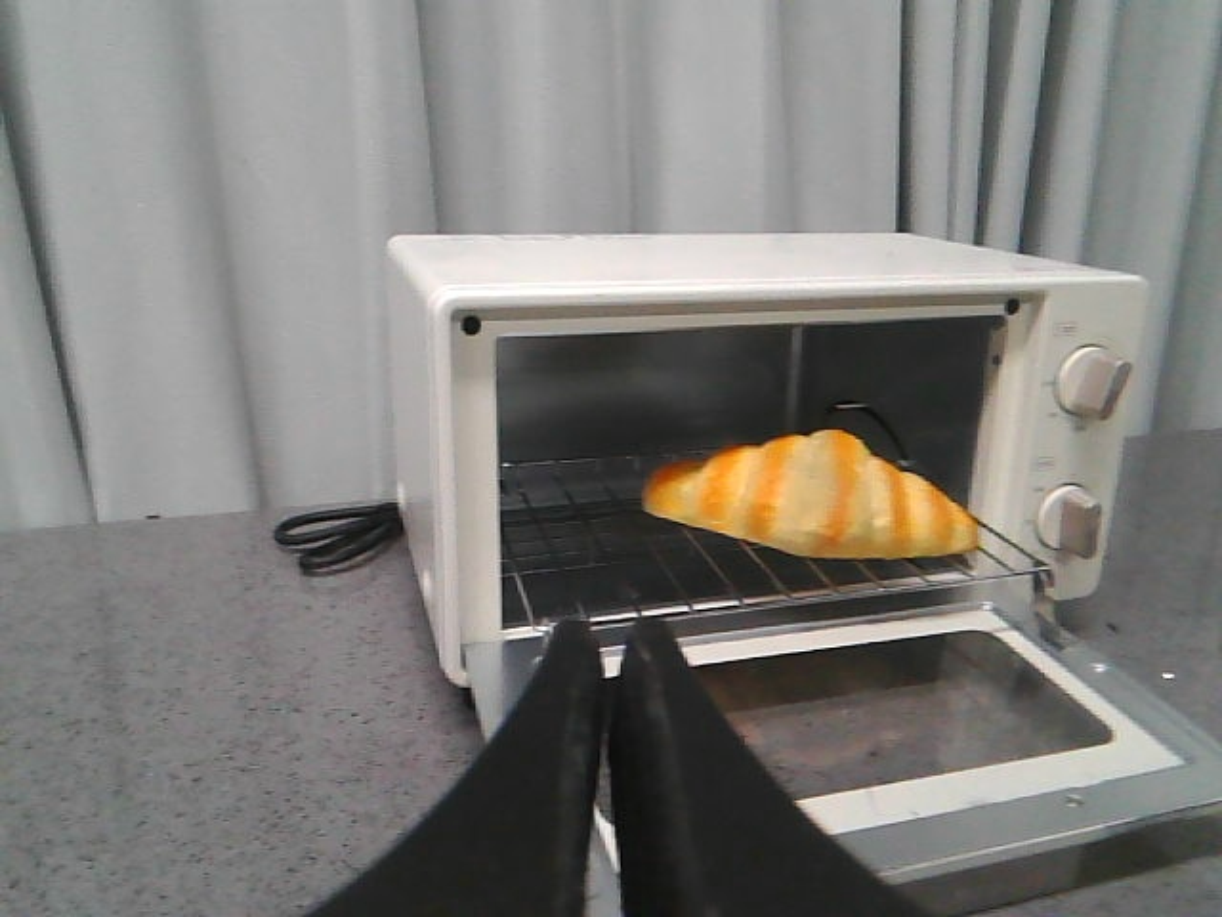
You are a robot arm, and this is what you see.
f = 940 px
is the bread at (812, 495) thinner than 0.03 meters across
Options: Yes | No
No
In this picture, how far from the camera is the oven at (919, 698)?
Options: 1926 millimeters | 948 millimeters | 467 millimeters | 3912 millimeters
467 millimeters
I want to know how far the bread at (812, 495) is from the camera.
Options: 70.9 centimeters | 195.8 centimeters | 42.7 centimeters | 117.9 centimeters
42.7 centimeters
